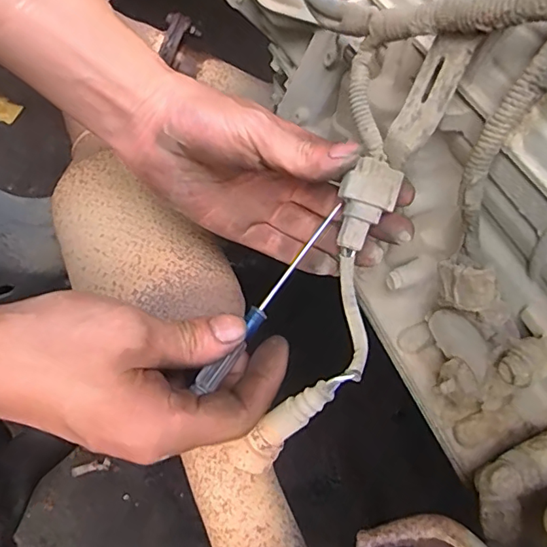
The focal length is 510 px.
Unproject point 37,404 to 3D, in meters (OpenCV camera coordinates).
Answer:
(-0.095, 0.053, 0.206)

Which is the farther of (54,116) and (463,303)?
(54,116)

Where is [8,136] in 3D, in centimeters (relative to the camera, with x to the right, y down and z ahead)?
(-58.6, -30.3, 113.2)

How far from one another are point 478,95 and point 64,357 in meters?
0.24

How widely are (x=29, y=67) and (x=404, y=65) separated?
0.22 meters

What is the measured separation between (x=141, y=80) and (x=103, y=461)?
61.7 cm

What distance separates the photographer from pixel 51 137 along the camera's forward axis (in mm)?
1155

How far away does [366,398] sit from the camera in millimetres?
776

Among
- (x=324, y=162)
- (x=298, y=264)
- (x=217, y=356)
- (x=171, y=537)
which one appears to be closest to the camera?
(x=217, y=356)

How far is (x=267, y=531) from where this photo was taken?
0.28 m

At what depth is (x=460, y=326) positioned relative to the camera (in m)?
0.29

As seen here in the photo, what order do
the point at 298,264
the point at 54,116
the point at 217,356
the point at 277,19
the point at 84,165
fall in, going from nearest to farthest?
the point at 217,356
the point at 298,264
the point at 84,165
the point at 277,19
the point at 54,116

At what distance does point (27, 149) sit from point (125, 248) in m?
0.95

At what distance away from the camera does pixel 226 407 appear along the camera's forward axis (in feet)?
0.76

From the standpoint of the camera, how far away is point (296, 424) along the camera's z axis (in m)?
0.29

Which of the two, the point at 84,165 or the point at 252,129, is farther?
the point at 84,165

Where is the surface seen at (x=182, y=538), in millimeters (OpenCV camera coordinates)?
(-122, 358, 693)

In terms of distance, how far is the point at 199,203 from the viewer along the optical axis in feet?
0.99

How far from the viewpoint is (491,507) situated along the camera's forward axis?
24.9cm

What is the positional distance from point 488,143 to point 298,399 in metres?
0.17

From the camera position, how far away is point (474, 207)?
0.26 m

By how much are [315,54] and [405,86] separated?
0.398 ft

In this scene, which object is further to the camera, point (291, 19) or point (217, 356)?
point (291, 19)
